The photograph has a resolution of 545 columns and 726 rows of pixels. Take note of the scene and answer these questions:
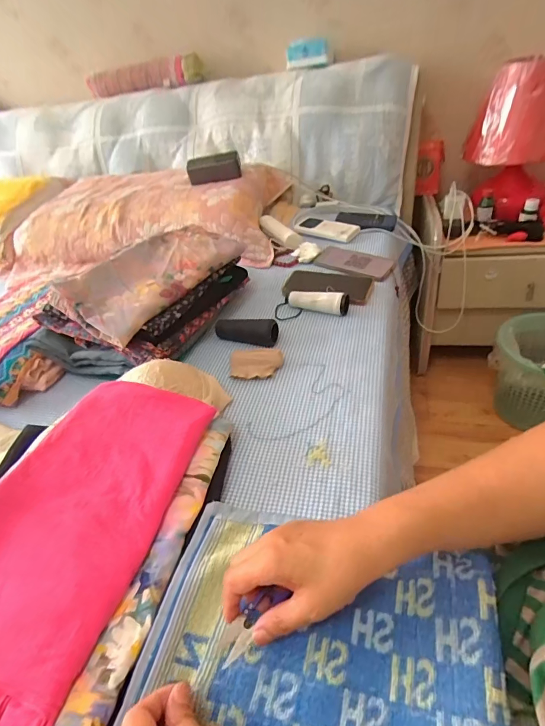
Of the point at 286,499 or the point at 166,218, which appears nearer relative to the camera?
the point at 286,499

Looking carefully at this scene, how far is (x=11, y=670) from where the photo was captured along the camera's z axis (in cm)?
28.7

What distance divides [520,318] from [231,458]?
0.904 m

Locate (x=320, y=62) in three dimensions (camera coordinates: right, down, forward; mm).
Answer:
(125, -785, 1015)

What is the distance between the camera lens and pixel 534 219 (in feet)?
3.304

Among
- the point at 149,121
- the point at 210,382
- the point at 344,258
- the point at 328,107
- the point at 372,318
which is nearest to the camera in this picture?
the point at 210,382

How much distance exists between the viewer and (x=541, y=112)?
2.946 feet

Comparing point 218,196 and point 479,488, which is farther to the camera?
point 218,196

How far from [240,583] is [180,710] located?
8.7 centimetres

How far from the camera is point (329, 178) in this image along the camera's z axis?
1.063 metres

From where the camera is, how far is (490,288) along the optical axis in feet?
3.376

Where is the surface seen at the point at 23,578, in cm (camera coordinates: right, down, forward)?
(-21.6, 18.7, 33.7)

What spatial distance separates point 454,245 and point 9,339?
100.0 cm

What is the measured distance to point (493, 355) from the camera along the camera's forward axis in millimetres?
1003

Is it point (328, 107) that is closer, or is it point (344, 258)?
point (344, 258)

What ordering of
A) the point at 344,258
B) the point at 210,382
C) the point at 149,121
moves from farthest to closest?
the point at 149,121 > the point at 344,258 > the point at 210,382

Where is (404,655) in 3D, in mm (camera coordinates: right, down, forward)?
(104, 230, 305)

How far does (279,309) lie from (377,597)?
0.490 metres

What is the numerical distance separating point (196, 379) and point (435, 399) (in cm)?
85.0

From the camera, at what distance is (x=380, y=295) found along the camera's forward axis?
741 millimetres

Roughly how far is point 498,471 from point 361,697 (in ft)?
0.661

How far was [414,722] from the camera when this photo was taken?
0.276 m

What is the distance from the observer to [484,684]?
0.268 meters
